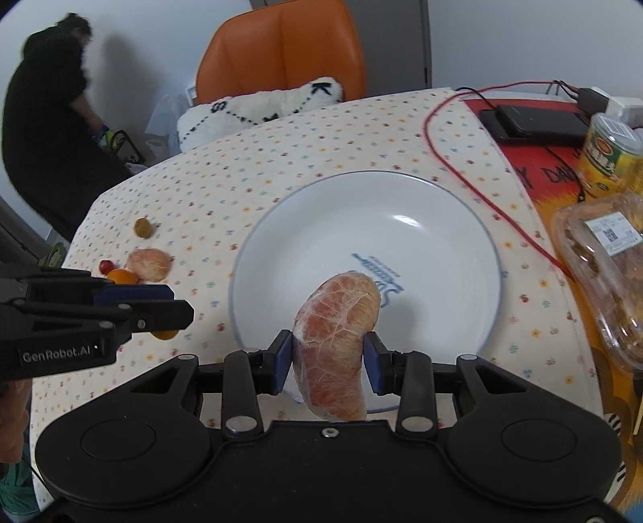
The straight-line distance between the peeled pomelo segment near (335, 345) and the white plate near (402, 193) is 170 mm.
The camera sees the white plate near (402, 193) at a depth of 256 mm.
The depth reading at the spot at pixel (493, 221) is 253 mm.
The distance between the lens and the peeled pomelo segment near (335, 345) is 133 mm.
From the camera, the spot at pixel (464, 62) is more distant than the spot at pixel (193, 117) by 354 mm.
